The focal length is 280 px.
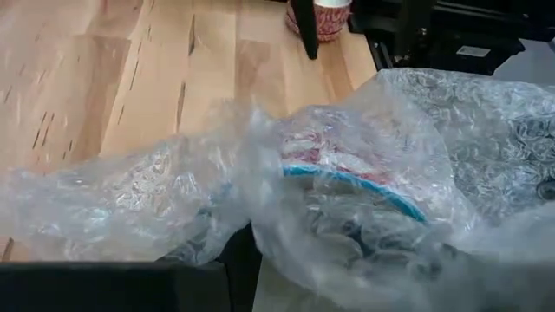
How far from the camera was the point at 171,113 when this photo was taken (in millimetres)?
223

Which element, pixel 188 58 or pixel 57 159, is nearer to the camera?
pixel 57 159

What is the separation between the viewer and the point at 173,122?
0.219 m

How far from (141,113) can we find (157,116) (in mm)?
12

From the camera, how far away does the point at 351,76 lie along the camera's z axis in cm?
28.6

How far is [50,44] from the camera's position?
0.768 feet

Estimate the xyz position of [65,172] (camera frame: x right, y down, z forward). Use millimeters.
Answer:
(-139, 9, 180)

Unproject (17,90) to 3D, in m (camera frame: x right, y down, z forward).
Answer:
(-0.195, -0.051, 0.207)

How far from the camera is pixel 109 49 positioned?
24.4 cm

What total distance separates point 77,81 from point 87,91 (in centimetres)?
1.3

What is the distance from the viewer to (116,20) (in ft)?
0.863

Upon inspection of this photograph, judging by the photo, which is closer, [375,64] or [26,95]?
[26,95]

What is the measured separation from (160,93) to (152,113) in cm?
2.2

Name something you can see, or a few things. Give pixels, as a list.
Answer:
- mug (348,169)

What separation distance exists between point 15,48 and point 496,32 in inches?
20.62

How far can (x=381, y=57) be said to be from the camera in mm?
311

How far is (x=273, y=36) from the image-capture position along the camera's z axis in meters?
0.294
